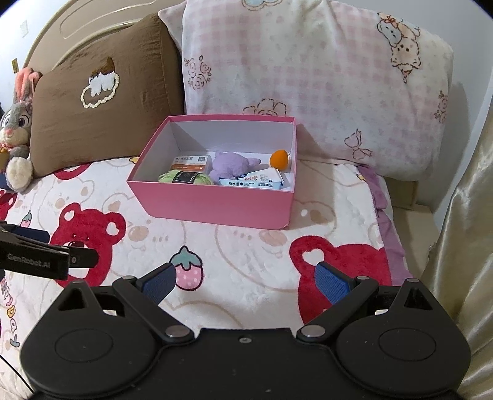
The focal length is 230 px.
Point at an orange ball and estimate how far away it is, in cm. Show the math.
Location: (279, 159)
Opposite edges: (275, 168), (285, 150)
Size in the image = √((285 - 275)² + (168 - 150)²) = 21 px
Physical size ≈ 4.4 cm
Depth = focal length × physical size / size in the image = 230 × 4.4 / 21 = 48.2 cm
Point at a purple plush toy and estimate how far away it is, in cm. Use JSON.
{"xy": [230, 166], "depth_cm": 46.1}
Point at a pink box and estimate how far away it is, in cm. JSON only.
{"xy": [216, 203], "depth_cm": 36.9}
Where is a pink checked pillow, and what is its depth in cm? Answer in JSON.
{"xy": [308, 77], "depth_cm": 38.0}
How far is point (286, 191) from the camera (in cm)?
32.1
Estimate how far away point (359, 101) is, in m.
0.382
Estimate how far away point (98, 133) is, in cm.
49.4
